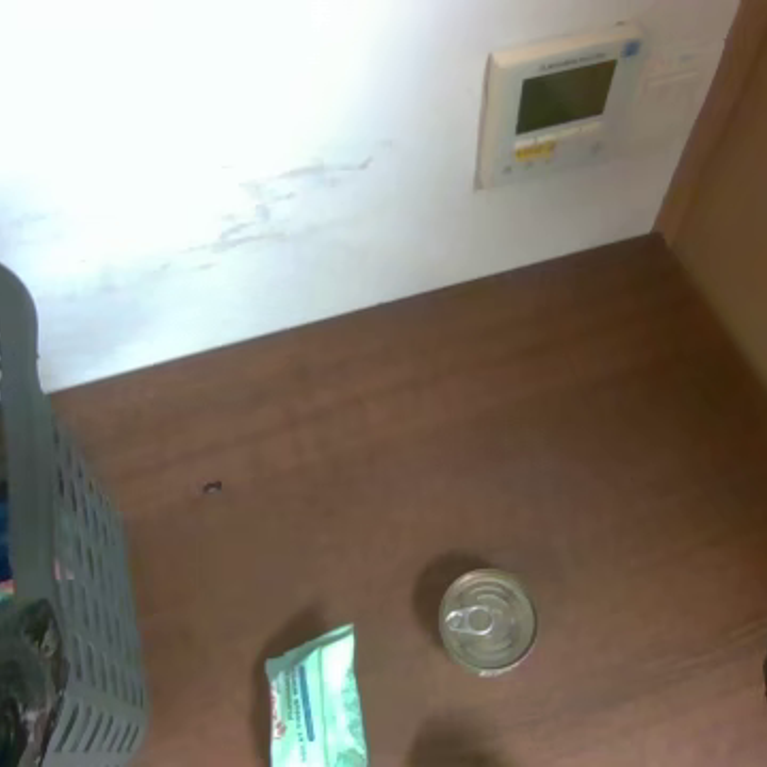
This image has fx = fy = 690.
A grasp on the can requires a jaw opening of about 7.3 centimetres.
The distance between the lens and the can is 52.2 centimetres.
